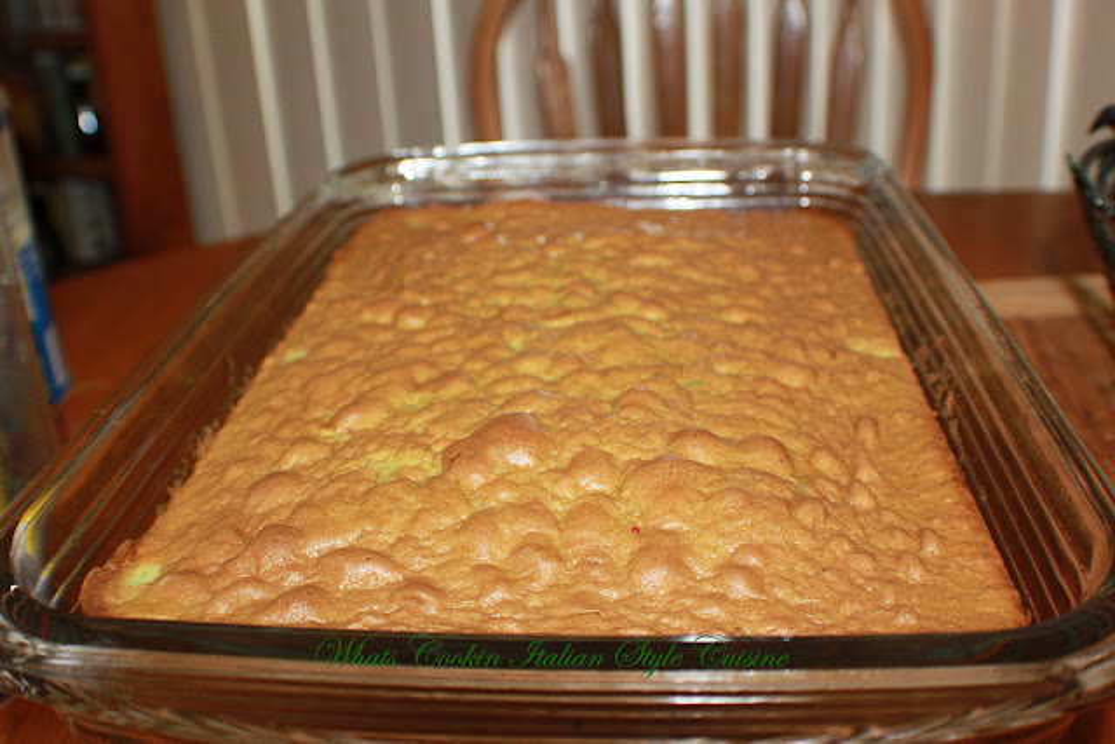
Of the spot at [603, 262] and the golden brown cake crust seen at [577, 446], which sits deeper in the scene? Format: JSON
=> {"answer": "spot at [603, 262]"}
How far away does the spot at [20, 427] sit from the point where this was shot, in inches? Roughly is fine. Format: JSON
=> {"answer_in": 16}
In the actual world, the spot at [6, 629] is how far from the golden brown cake crust seen at [577, 446], in inches? Roughly is fine. Format: JSON
=> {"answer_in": 5}
How much distance lies between the spot at [924, 614] and the spot at [20, 427], point to point, in inches? Roughly is fine. Format: JSON
=> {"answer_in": 9}
